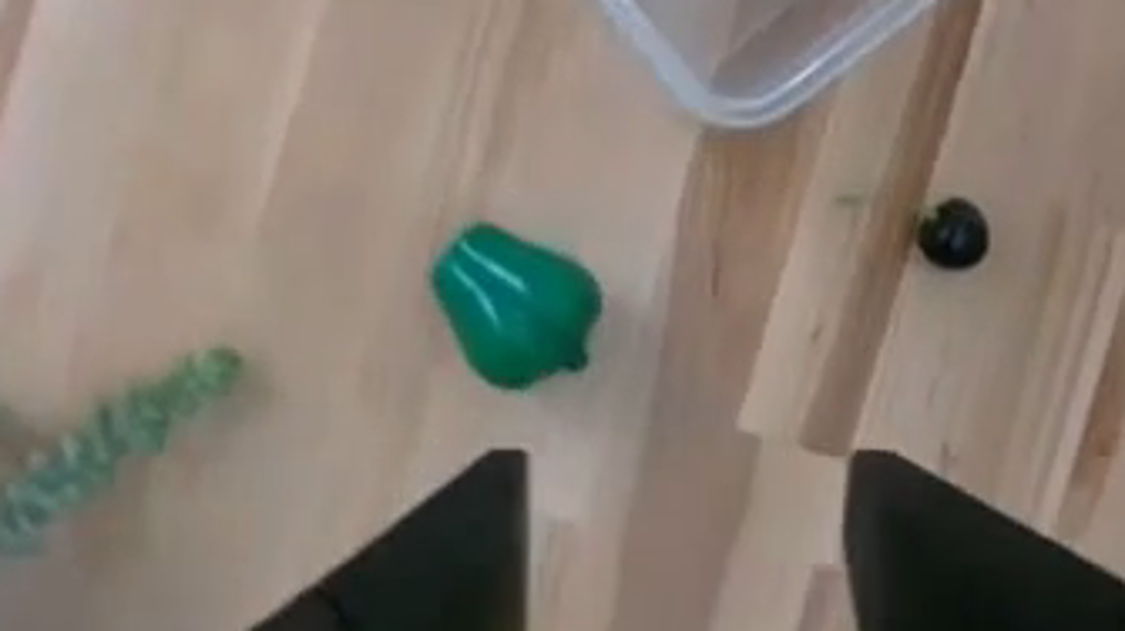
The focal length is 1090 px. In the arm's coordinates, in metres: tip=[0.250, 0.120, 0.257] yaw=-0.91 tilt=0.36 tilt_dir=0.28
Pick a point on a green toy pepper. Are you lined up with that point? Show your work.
Green toy pepper: pixel (515, 290)
Spot straight below the gripper: (538, 365)
Offset right in the picture ≈ -0.007 m
Offset up in the picture ≈ 0.023 m
Picture right, in the arm's axes = (cos(yaw), sin(yaw)) = (cos(-0.91), sin(-0.91)) = (0.614, -0.790)
Picture up, in the arm's axes = (-sin(yaw), cos(yaw)) = (0.790, 0.614)
Move = offset right × picture right + offset up × picture up = -0.007 × (0.614, -0.790) + 0.023 × (0.790, 0.614) = (0.014, 0.020) m
New position = tip + move = (0.250, 0.120) + (0.014, 0.020) = (0.264, 0.140) m
Distance to move = √(0.014² + 0.020²) = 0.024 m
Lined up (within 0.02 m)? 0.024 ≥ 0.02, so no
